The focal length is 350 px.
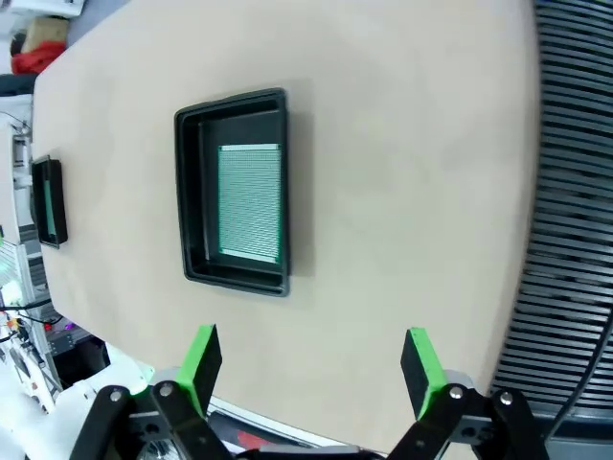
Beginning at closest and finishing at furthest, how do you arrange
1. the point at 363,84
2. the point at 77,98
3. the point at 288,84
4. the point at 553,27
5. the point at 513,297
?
the point at 553,27 < the point at 513,297 < the point at 363,84 < the point at 288,84 < the point at 77,98

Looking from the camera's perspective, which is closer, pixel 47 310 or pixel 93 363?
pixel 47 310

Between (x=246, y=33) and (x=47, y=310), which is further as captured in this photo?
(x=47, y=310)

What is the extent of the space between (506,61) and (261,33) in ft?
0.771

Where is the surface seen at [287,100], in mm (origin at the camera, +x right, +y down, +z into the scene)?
(-18, -133, 309)

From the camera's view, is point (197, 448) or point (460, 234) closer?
point (197, 448)

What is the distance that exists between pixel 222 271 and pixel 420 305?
0.210 metres

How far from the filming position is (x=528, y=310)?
227 mm

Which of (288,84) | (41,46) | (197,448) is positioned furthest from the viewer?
(41,46)

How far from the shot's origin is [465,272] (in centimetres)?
26.6

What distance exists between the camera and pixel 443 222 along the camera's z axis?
0.268 meters

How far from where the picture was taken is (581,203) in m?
0.191

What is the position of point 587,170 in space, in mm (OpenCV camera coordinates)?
(203, -50, 184)

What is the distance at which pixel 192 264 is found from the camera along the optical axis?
374mm

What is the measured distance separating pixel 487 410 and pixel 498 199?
8.00 inches

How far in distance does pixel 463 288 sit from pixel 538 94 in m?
0.175

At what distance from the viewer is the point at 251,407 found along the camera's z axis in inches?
16.42

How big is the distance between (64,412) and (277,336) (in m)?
0.619

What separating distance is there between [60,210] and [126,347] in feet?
0.985

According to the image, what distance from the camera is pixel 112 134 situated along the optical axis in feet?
1.468

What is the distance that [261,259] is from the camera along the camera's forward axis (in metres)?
0.357

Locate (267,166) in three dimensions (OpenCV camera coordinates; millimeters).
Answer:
(-38, -72, 332)

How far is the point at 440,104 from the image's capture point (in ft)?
0.817
